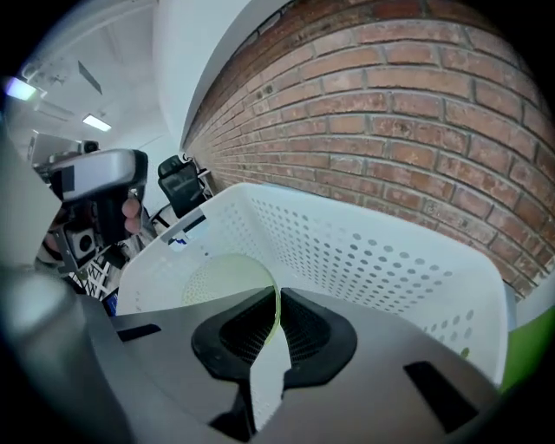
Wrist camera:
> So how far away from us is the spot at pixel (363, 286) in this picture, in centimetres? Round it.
About 15cm.
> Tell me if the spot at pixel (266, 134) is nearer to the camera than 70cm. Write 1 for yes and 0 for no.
1
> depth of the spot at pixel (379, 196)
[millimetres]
About 336mm.
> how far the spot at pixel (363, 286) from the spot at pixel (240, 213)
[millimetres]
About 239mm.
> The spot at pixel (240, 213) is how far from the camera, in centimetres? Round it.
About 25cm.
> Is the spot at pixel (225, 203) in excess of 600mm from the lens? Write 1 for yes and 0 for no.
0
